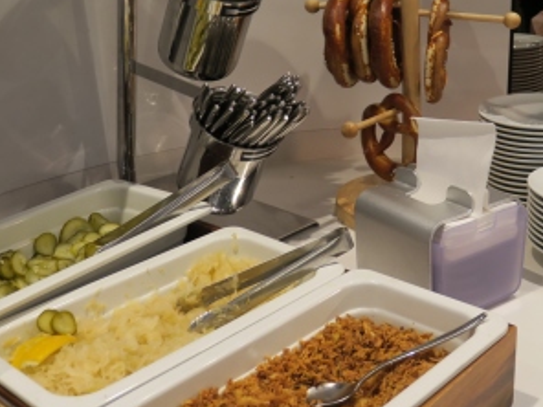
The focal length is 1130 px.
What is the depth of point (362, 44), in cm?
146.4
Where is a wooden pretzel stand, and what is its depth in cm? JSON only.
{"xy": [408, 10], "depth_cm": 147.3}
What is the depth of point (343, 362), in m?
1.093
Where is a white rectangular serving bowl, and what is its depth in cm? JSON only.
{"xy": [127, 294], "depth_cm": 123.3}
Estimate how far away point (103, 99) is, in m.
1.621
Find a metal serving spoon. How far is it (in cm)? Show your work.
Position in the image: (351, 389)
Endpoints: (310, 404), (485, 316)
Size in pixels = √((485 − 310)² + (404 − 316)²) = 196 px
Physical size ≈ 18.1 cm
Distance from the camera = focal length × physical size ÷ size in pixels = 1130 × 18.1 ÷ 196 = 104.4 cm
